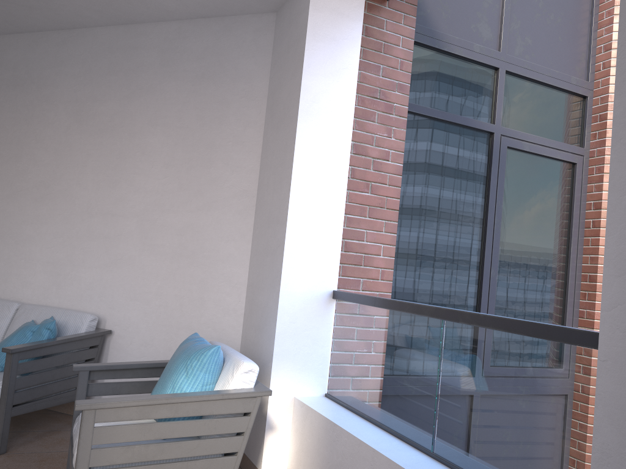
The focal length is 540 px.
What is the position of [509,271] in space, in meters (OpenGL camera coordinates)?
(1.48, -0.28, -4.07)

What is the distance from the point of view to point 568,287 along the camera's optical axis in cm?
429

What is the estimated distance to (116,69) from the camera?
13.3 feet

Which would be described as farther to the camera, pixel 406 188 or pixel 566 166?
pixel 566 166

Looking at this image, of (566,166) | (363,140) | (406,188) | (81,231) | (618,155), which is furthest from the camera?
(566,166)

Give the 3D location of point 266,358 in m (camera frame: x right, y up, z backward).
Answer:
(-0.26, -0.70, -3.04)

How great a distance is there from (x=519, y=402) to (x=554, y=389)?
16 cm

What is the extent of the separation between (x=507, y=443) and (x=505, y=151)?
2.69 m

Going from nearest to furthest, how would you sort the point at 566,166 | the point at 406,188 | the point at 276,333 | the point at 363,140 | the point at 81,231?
the point at 276,333, the point at 363,140, the point at 406,188, the point at 81,231, the point at 566,166

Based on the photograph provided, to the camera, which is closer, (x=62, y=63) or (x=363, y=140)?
(x=363, y=140)

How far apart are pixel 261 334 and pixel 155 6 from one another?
236 cm

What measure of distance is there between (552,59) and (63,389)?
14.1 ft

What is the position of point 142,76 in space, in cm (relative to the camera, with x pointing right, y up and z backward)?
(-125, 116, -397)

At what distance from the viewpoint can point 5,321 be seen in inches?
152

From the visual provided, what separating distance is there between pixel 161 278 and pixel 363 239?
147cm

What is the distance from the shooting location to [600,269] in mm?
4218

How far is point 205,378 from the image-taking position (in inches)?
97.0

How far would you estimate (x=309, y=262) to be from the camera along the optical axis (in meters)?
3.05

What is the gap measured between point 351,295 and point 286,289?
14.4 inches

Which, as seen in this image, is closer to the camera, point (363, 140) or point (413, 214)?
point (363, 140)

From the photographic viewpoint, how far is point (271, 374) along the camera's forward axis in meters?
2.94

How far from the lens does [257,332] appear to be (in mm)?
3228

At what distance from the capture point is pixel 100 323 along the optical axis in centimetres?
388
